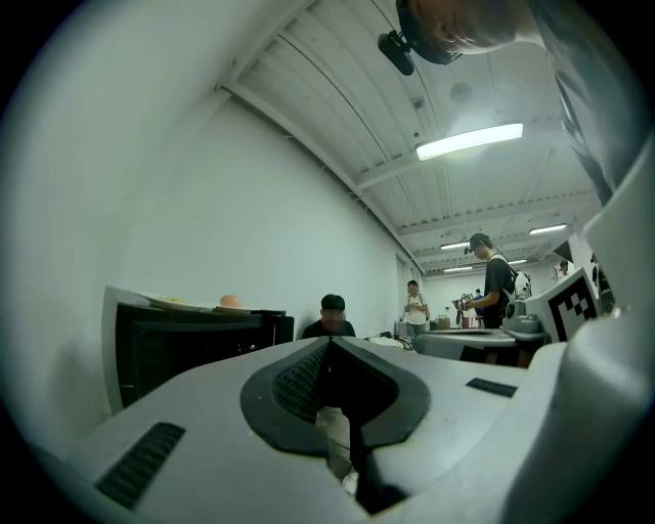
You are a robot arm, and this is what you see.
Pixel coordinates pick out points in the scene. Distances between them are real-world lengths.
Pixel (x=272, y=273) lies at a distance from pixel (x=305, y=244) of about 0.43 m.
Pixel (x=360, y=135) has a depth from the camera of 1.45 m.
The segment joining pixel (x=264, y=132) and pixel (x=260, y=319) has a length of 1.68 m.
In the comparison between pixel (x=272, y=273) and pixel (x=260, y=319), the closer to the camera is pixel (x=260, y=319).
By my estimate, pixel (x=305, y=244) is 1.40 m from the camera.
